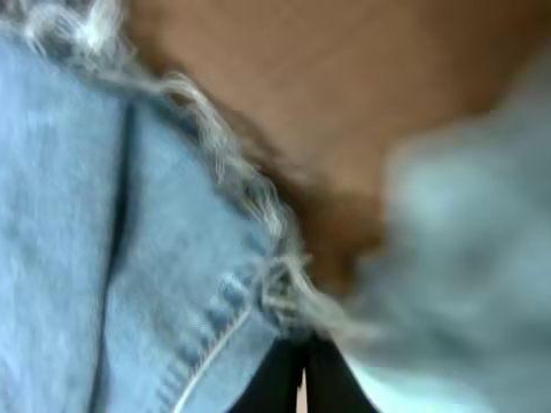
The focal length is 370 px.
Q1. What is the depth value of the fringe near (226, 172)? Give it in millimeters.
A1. 112

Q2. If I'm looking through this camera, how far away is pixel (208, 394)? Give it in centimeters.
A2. 13

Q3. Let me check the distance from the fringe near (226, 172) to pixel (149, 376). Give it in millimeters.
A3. 86

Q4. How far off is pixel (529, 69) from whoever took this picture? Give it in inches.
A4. 3

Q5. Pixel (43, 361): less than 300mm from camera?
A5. yes

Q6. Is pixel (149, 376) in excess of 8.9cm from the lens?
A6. yes

